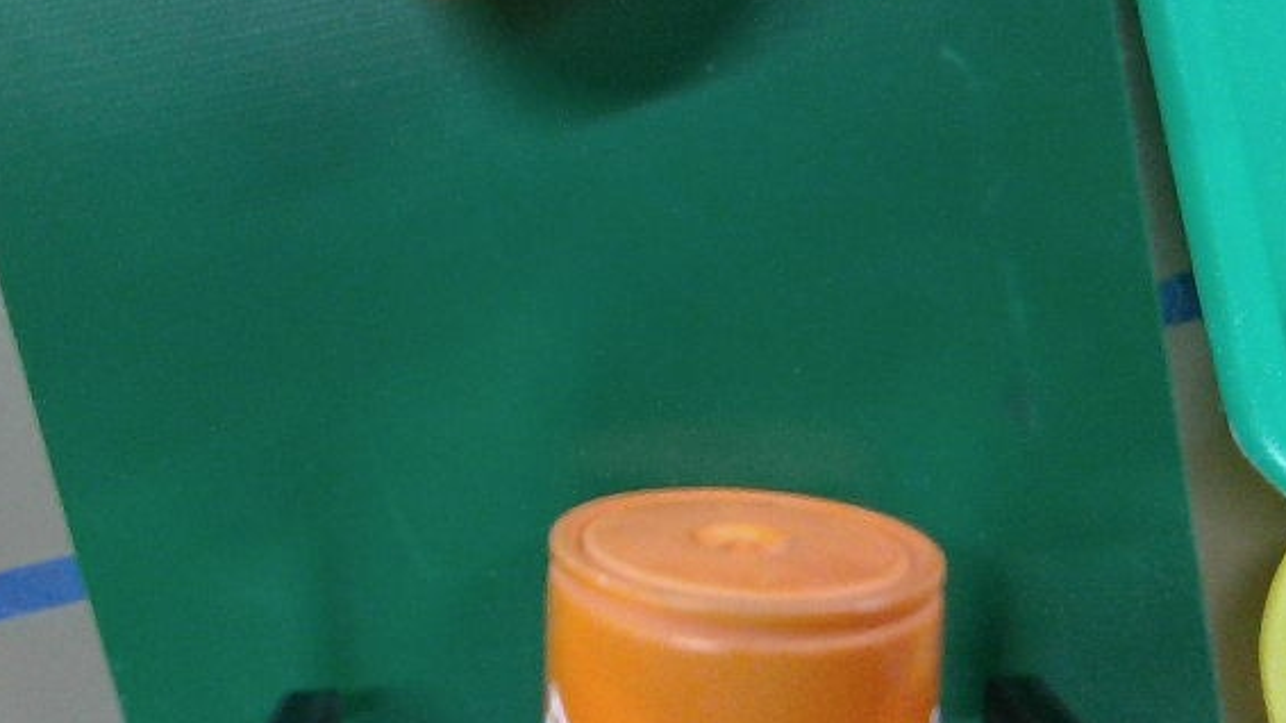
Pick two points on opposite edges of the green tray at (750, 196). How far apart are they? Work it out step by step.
Physical size ≈ 15.0 cm
Edge pixels: (14, 327), (1159, 327)
Size in pixels = 1159 − 14 = 1145 px
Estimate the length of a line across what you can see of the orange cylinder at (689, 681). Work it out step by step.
Physical size ≈ 4.3 cm
Edge pixels: (548, 678), (937, 688)
Size in pixels = √((937 − 548)² + (688 − 678)²) = 389 px
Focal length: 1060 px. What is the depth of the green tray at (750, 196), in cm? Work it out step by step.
Distance = focal length × physical size / size in pixels = 1060 × 15.0 / 1145 = 13.9 cm
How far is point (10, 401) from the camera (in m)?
0.213
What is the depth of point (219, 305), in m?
0.139
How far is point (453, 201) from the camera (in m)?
0.138
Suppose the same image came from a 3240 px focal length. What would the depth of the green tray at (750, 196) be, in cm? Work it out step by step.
Distance = focal length × physical size / size in pixels = 3240 × 15.0 / 1145 = 42.4 cm
